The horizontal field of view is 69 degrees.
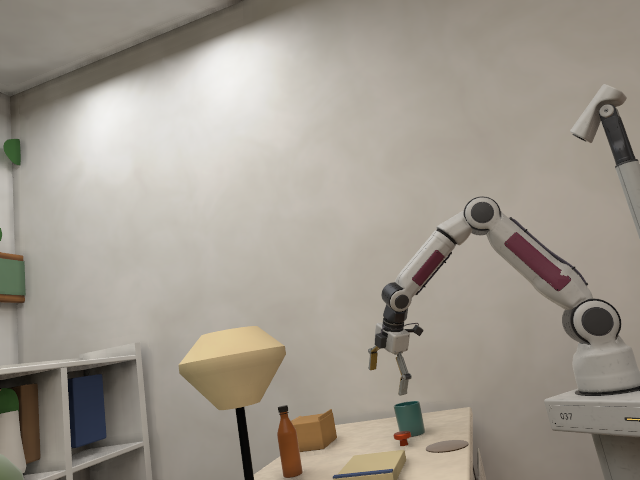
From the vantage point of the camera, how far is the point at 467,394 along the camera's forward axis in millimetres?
1883

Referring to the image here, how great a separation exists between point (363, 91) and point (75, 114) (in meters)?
1.750

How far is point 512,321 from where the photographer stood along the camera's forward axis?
1.876 m

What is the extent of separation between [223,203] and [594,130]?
65.23 inches

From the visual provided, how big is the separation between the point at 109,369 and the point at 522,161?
2153 millimetres

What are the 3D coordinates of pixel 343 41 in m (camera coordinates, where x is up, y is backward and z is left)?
(0.981, -2.314, -0.116)

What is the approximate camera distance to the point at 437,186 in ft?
6.745

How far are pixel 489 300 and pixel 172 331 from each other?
4.952ft

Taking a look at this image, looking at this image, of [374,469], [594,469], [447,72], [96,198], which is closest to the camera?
[374,469]

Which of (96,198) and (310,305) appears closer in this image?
(310,305)

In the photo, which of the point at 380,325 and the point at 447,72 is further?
the point at 447,72

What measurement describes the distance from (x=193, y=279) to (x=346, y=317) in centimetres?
81.5

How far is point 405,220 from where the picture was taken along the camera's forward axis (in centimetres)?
207.5

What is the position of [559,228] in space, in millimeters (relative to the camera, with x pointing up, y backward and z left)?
(46, -1879, -961)

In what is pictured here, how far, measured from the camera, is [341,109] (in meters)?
2.258

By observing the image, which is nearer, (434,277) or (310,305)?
(434,277)

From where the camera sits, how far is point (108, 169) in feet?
8.661

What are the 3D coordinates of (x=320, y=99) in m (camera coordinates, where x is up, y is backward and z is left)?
(0.690, -2.301, -0.002)

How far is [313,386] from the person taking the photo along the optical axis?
81.92 inches

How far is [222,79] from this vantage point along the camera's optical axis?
8.203 feet

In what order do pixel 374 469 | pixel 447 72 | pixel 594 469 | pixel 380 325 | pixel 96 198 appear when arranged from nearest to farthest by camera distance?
pixel 374 469 → pixel 380 325 → pixel 594 469 → pixel 447 72 → pixel 96 198

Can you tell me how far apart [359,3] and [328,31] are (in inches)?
7.89

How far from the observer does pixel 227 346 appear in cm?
105.8
